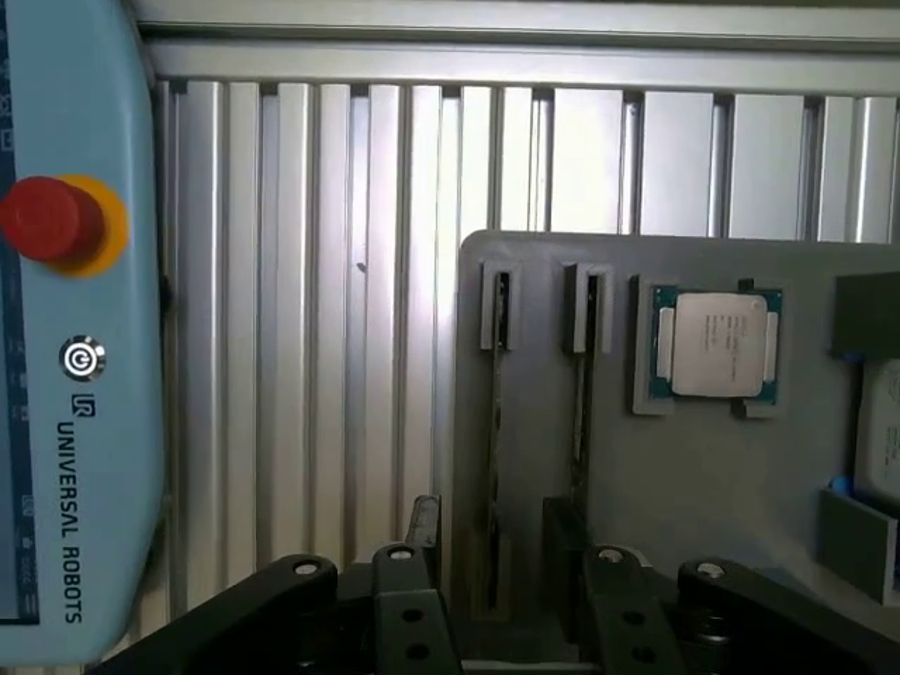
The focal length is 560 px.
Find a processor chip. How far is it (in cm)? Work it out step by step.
Location: (720, 326)
Opposite edges: (717, 397), (722, 293)
Apparent size = √((722 - 717)² + (397 - 293)²) = 104 px
True size ≈ 4.2 cm
Depth = focal length × true size / apparent size = 560 × 4.2 / 104 = 22.6 cm
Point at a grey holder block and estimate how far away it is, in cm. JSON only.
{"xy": [858, 537], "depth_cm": 21.6}
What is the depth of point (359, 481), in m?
0.249
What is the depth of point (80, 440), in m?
0.208
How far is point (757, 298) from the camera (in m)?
0.222
